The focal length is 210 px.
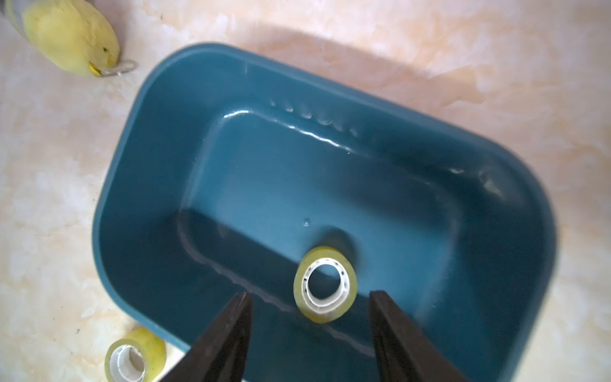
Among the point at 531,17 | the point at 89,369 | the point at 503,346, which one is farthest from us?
the point at 89,369

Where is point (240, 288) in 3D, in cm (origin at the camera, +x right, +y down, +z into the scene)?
(-5.5, 7.9, 18.2)

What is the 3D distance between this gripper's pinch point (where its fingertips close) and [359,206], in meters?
0.10

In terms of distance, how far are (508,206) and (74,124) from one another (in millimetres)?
378

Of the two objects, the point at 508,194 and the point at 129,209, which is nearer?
the point at 508,194

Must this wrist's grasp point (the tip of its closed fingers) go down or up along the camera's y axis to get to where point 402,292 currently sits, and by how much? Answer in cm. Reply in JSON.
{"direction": "down", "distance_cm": 2.5}

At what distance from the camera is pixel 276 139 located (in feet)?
0.62

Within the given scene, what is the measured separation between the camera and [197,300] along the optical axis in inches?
6.09

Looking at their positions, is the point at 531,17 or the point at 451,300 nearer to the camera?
the point at 451,300

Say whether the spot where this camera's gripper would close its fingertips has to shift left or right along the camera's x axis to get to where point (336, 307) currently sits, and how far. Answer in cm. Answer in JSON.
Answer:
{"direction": "right", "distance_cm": 2.3}

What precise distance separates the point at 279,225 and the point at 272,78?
0.353 feet

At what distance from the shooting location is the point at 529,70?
0.544ft

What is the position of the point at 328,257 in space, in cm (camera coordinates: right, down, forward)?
(1.8, 4.8, 16.1)

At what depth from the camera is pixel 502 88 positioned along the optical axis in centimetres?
16.8

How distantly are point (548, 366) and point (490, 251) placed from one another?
110mm

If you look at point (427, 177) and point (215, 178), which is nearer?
point (427, 177)

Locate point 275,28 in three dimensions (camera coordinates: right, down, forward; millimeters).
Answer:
(-28, -138, 197)

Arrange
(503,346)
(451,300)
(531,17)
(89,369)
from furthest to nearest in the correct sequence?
(89,369), (531,17), (451,300), (503,346)

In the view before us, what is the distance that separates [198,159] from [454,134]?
19.3cm

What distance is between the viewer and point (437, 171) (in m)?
0.15

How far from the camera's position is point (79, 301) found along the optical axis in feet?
0.70

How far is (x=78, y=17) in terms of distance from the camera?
180 mm

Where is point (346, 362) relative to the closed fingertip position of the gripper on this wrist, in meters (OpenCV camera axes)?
(0.029, 0.065, 0.057)

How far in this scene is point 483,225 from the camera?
138 millimetres

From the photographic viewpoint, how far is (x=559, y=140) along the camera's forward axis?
16.0cm

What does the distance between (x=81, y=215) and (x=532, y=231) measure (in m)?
0.36

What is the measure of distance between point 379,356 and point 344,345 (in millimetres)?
93
